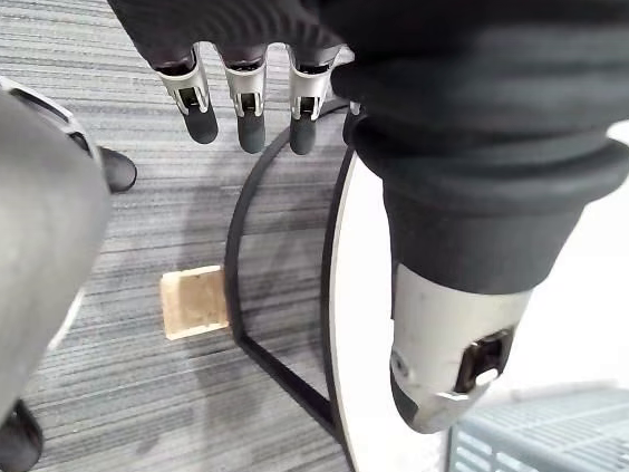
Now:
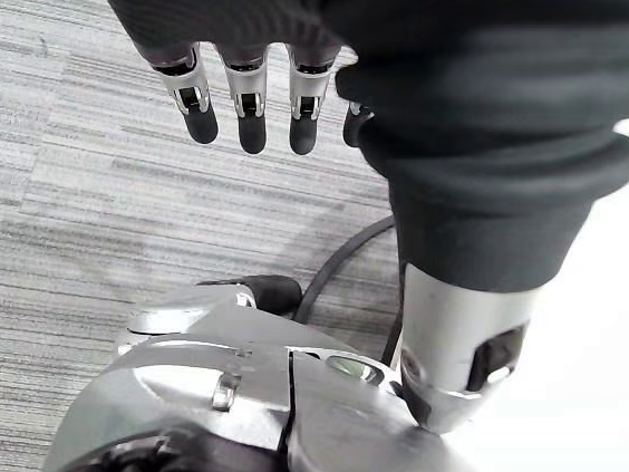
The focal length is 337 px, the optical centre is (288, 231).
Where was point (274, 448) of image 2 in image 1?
moved
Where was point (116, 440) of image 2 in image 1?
moved
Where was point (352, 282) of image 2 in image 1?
[277, 188]
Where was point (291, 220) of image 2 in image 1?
hidden
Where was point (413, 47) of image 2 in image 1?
on the gripper
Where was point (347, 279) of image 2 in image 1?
[272, 186]
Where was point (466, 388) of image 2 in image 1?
on the gripper
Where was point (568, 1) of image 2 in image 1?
on the gripper
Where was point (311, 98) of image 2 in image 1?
on the gripper
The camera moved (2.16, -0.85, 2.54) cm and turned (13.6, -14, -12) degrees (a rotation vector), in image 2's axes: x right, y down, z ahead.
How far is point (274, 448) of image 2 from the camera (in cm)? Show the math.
Match in image 1: it moved, so can't triangulate
Depth by eye ≈ 7.8 cm
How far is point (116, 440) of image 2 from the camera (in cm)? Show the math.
Match in image 1: it moved, so can't triangulate
Depth by eye ≈ 7.9 cm
